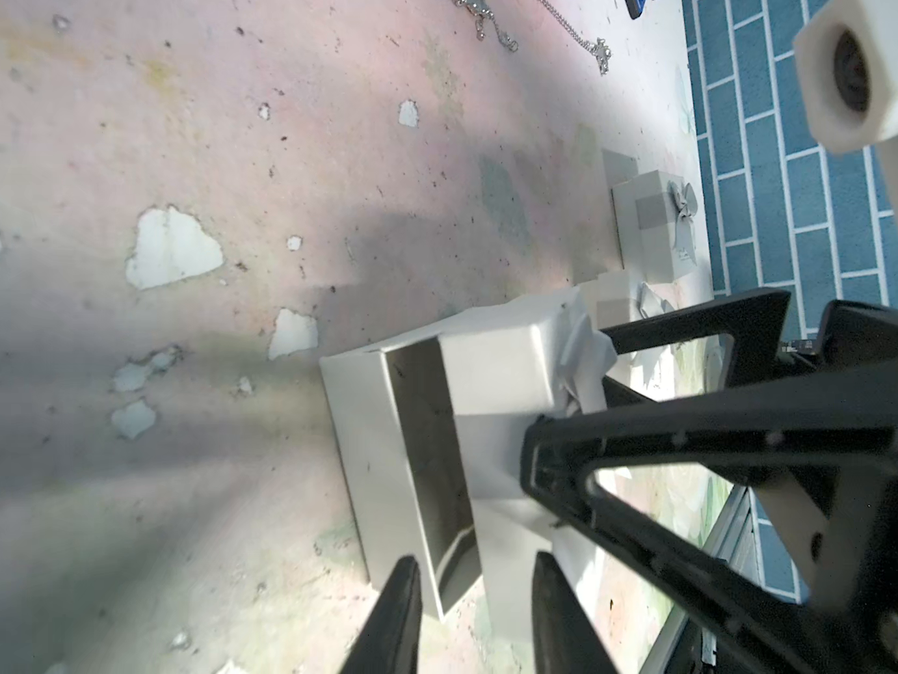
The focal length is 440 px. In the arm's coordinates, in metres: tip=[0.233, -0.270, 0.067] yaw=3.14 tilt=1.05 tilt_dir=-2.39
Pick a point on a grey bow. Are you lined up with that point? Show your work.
Grey bow: pixel (682, 195)
Spot straight below the gripper: (332, 518)
Error right in the image: about 0.262 m
Error up in the image: about 0.168 m
Image right, in the arm's axes = (cos(yaw), sin(yaw)) = (cos(3.14), sin(3.14)) = (-1.000, 0.002)
Image up, in the arm's axes = (-sin(yaw), cos(yaw)) = (-0.002, -1.000)
Move = error right * image right + error up * image up = 0.262 * (-1.000, 0.002) + 0.168 * (-0.002, -1.000) = (-0.262, -0.167) m
Target = tip + move = (0.233, -0.270) + (-0.262, -0.167) = (-0.029, -0.437) m
Length of the move = sqrt((-0.262)^2 + (-0.167)^2) = 0.311 m
Lined up (within 0.02 m)? 0.311 >= 0.02, so no
